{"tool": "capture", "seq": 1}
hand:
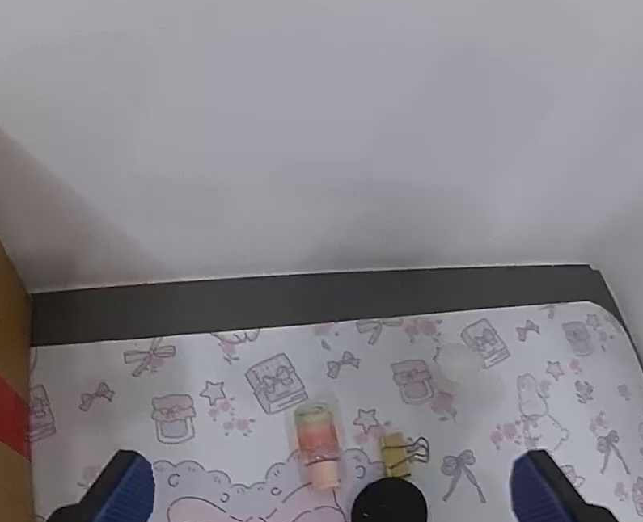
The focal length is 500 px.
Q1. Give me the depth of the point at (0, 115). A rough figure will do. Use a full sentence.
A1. Judging by eye, the point at (0, 115) is 247 mm from the camera.

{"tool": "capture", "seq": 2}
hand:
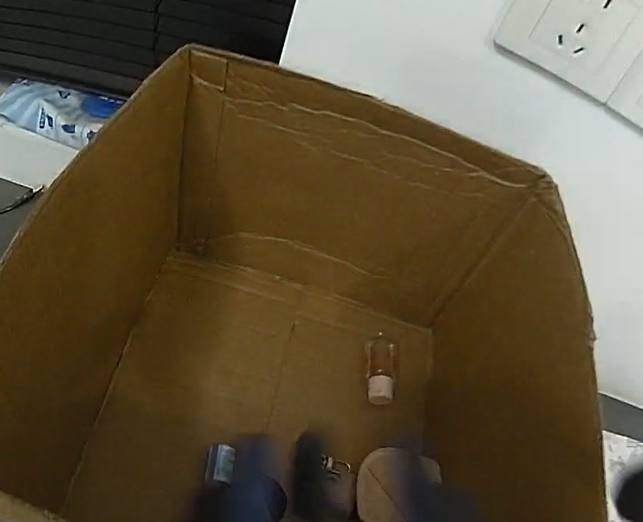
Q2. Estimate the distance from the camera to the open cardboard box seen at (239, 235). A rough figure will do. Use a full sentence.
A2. The depth at the open cardboard box seen at (239, 235) is 361 mm.

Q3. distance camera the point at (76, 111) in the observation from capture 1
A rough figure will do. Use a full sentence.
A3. The range from the camera to the point at (76, 111) in the observation from capture 1 is 263 mm.

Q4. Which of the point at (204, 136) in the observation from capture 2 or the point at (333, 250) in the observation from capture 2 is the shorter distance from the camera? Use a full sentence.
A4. Between the point at (204, 136) in the observation from capture 2 and the point at (333, 250) in the observation from capture 2, the one more in the foreground is the point at (204, 136) in the observation from capture 2.

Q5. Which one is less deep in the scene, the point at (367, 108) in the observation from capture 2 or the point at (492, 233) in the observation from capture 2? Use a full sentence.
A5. In the comparison between the point at (367, 108) in the observation from capture 2 and the point at (492, 233) in the observation from capture 2, the closer to the camera is the point at (367, 108) in the observation from capture 2.

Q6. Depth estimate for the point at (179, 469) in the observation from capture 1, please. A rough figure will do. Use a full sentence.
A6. The distance between the lens and the point at (179, 469) in the observation from capture 1 is 303 mm.

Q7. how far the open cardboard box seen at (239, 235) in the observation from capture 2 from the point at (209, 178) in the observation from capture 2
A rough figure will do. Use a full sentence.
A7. The estimated distance from the point at (209, 178) in the observation from capture 2 to the open cardboard box seen at (239, 235) in the observation from capture 2 is 51 mm.

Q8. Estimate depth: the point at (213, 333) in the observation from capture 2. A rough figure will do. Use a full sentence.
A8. The estimated depth of the point at (213, 333) in the observation from capture 2 from the camera is 336 mm.

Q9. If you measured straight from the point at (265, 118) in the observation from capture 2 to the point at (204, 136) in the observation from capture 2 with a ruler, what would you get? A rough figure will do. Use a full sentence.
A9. A string stretched from the point at (265, 118) in the observation from capture 2 to the point at (204, 136) in the observation from capture 2 would measure 43 mm.

